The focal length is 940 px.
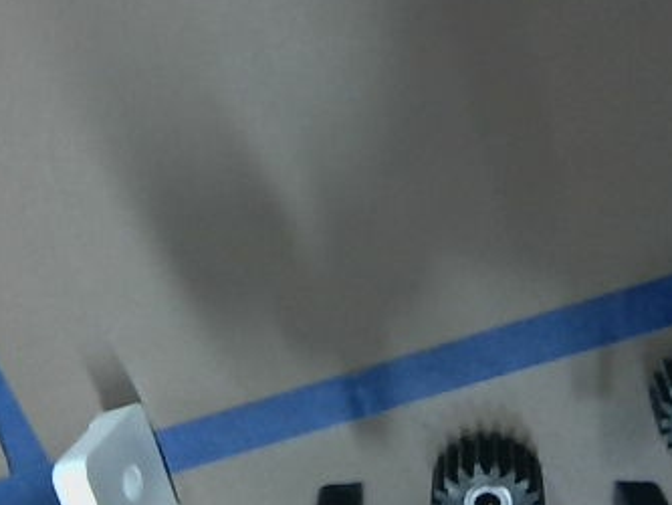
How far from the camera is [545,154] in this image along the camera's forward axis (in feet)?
0.524

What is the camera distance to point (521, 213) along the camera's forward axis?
0.164 meters

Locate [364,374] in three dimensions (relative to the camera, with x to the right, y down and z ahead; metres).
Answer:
(0.005, 0.023, 0.179)

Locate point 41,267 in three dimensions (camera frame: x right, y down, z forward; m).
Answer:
(-0.055, 0.003, 0.180)

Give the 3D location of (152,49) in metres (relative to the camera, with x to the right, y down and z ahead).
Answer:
(-0.031, -0.035, 0.163)

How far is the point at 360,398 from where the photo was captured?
0.594ft

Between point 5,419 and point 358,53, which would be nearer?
point 358,53

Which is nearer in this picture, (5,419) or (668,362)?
(668,362)

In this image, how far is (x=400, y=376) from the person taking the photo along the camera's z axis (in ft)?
0.585

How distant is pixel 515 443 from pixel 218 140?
8.0 centimetres

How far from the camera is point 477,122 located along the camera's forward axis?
15.9 centimetres

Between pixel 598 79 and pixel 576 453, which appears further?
pixel 576 453

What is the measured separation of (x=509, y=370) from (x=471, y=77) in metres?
0.056

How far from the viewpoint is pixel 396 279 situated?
172 mm

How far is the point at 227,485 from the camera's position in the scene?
0.629ft

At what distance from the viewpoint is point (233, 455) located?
189 millimetres

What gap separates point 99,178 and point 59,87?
0.017m

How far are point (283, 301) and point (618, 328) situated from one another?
62 mm

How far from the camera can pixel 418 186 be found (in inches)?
6.49

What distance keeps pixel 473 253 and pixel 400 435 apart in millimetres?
40

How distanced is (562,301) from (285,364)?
0.053m
